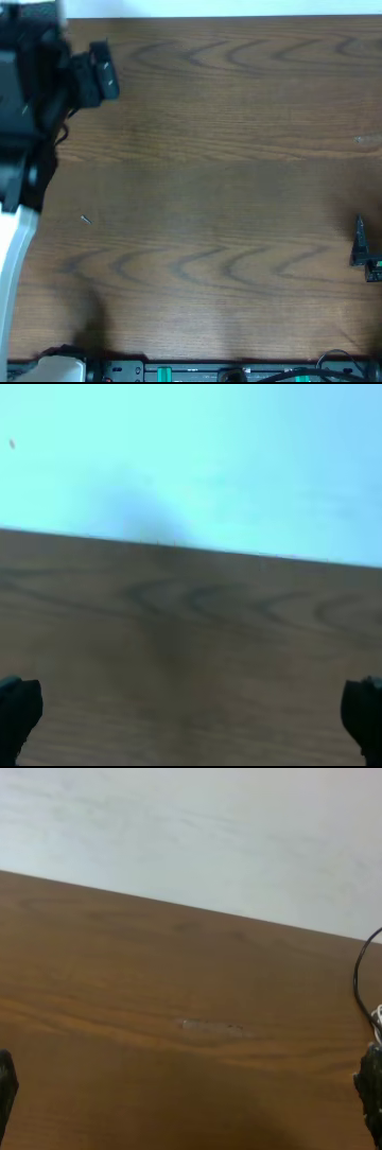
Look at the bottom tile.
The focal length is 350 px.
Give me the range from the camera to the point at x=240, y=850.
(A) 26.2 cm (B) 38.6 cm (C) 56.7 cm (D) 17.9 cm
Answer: C
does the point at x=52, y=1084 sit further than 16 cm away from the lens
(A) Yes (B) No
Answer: A
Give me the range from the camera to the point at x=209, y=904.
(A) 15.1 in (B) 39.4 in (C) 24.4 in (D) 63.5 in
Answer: C
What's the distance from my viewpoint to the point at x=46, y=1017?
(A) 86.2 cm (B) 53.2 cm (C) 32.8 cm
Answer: C
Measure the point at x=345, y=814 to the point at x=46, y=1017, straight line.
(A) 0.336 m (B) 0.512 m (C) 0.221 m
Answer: B
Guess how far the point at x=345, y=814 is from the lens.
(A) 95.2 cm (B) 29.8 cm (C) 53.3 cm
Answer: C
